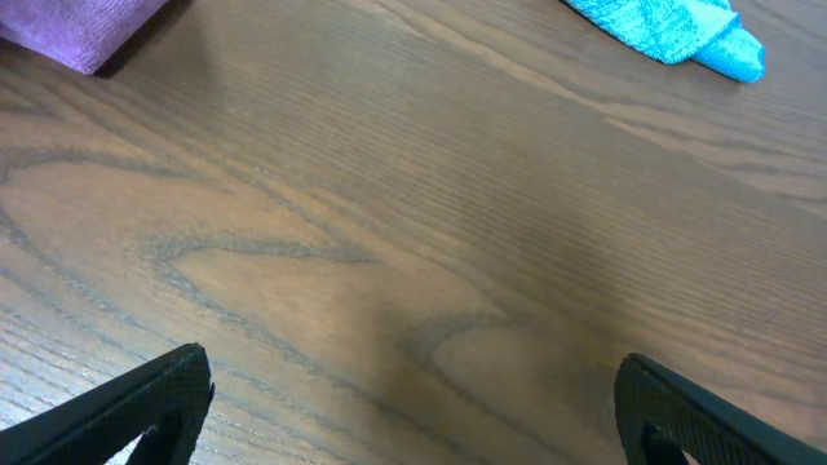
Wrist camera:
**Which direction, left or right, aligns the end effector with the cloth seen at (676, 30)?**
right

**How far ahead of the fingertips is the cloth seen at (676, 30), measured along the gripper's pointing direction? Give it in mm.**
313

